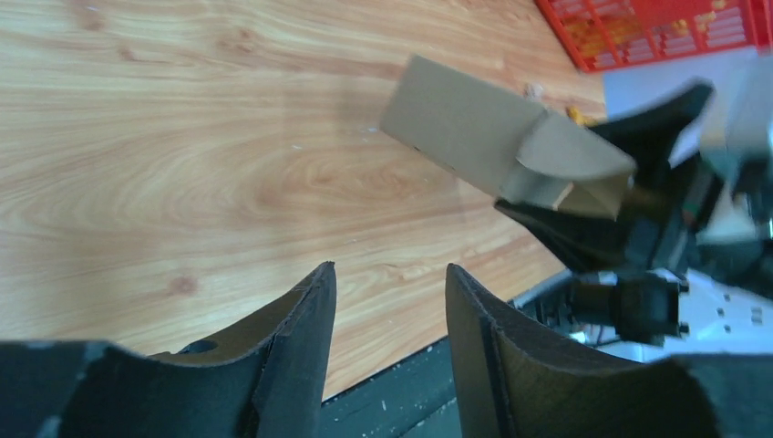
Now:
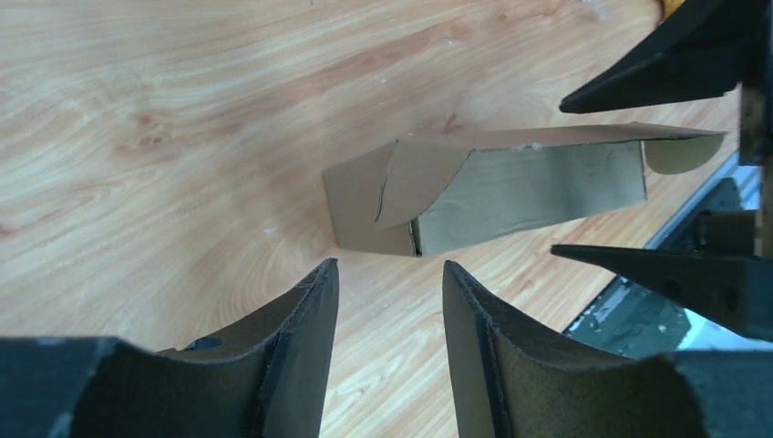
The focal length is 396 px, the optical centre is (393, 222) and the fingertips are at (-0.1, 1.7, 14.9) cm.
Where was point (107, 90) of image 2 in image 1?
[228, 4]
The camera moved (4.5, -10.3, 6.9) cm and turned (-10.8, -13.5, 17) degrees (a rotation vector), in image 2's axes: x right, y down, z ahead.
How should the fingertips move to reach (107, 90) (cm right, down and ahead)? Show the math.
Match in image 1: (228, 4)
Lens distortion: small
Without the rotation = (228, 4) rotated by (10.8, 13.5, -17) degrees = (249, -30)
Parallax in x = 249 − 107 = 142 px
Pixels from centre = 249 − 393 = -144 px
Depth = (focal length × move right − pixels from centre × move ahead) / parallax = (396 × 4.5 − (-144) × 6.9) / 142 = (1782 − (-993.6)) / 142 = 2775.6 / 142 = 19.5 cm
Right of the camera ≈ -14.3 cm
Down from the camera ≈ -6.6 cm
From the fingertips = (right, down, depth) − fingertips = (-14.3, -6.6, 19.5) − (-0.1, 1.7, 14.9) = (-14.2, -8.3, 4.6) cm
Between the fingers? no
